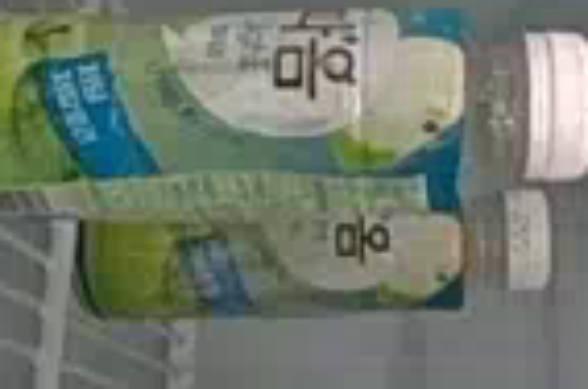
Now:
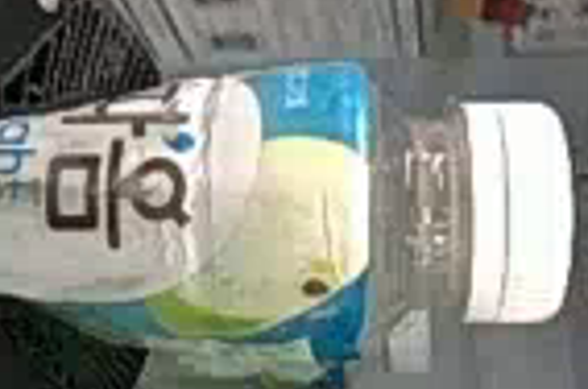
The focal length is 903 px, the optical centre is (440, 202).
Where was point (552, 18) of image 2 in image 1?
out of view
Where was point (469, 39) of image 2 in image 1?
out of view
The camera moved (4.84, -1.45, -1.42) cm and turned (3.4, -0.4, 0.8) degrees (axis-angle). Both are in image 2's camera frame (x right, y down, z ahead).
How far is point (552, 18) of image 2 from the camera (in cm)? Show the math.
Match in image 1: out of view, so can't triangulate
Estimated depth ≈ 36.6 cm
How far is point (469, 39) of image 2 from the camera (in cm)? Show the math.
Match in image 1: out of view, so can't triangulate
Estimated depth ≈ 38.8 cm
